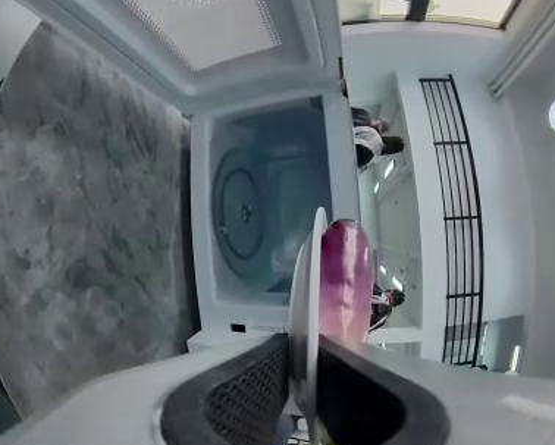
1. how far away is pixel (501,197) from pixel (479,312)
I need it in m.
2.39
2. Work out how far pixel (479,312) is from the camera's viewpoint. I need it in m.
3.13
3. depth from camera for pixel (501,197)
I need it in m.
3.19
